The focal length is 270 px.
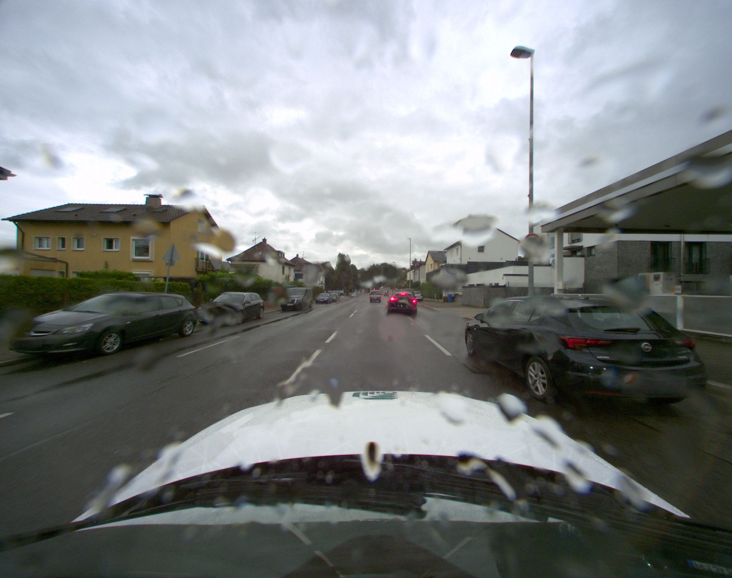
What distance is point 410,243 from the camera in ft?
149

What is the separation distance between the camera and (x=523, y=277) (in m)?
22.1

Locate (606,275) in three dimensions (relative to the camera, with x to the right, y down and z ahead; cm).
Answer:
(1716, -89, 1999)

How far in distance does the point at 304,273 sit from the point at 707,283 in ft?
206

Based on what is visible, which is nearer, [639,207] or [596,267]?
[639,207]

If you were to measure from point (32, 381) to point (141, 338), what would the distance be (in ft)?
10.0

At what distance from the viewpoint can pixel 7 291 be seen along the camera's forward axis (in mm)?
7963

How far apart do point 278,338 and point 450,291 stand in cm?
2912

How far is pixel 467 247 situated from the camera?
43.0m

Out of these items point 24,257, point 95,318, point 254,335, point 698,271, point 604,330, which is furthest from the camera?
point 24,257

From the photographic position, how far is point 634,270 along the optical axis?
61.9 ft

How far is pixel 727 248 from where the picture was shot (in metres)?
18.8

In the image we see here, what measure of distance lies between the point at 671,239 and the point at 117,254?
41406 millimetres

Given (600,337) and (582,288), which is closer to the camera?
(600,337)

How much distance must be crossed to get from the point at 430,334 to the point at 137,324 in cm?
876

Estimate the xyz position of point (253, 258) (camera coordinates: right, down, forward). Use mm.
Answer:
(-19582, -4819, 45526)

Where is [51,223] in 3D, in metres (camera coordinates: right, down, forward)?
(-25.71, -5.06, 22.04)

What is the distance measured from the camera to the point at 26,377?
5.70 m

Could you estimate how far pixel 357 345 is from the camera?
7812mm

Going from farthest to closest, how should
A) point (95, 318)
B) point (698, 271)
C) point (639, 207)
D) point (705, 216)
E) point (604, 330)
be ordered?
point (698, 271)
point (705, 216)
point (639, 207)
point (95, 318)
point (604, 330)

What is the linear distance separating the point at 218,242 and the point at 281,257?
20.3 meters

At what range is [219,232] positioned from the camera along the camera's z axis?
95.6 feet

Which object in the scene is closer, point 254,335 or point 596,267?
point 254,335
